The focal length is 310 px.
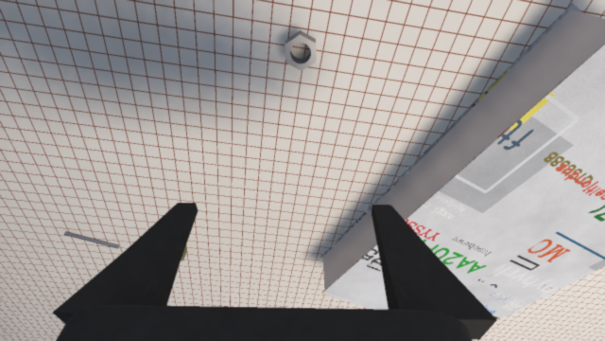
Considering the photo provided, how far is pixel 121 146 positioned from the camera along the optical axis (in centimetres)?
20.5

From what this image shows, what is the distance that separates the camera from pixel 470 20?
156 millimetres

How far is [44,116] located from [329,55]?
0.180 meters

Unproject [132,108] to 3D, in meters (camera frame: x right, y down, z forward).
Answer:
(-0.104, -0.038, 0.188)

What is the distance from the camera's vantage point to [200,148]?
0.674 feet

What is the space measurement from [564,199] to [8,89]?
13.33 inches

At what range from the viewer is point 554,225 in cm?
19.9

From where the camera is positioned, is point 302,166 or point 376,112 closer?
point 376,112

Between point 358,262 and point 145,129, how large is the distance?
17.3 cm

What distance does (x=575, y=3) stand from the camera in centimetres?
15.1

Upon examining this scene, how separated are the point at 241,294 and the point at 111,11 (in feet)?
0.876

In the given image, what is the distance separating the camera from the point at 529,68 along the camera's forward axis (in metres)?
0.160

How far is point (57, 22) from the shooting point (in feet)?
0.518

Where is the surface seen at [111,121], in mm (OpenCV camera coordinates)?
(-121, -31, 193)

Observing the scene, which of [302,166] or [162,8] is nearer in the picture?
[162,8]

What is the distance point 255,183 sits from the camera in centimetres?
22.4

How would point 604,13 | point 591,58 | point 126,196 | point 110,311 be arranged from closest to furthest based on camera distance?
1. point 110,311
2. point 591,58
3. point 604,13
4. point 126,196
